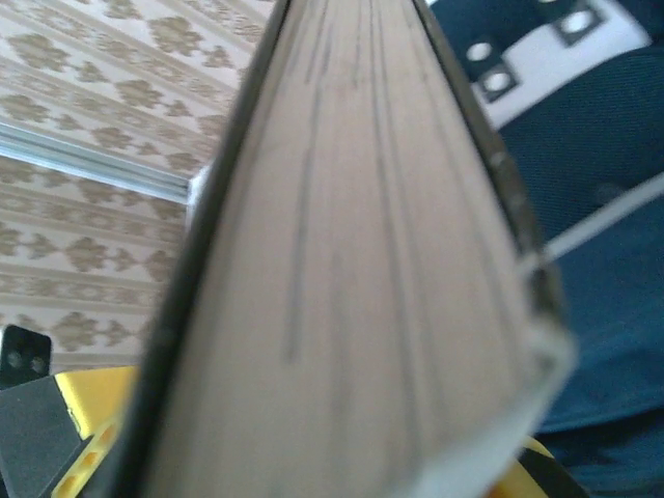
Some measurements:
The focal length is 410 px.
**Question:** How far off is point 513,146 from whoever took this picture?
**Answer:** 0.276 metres

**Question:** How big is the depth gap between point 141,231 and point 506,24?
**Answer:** 0.518 metres

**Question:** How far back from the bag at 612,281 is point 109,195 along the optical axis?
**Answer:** 0.592 metres

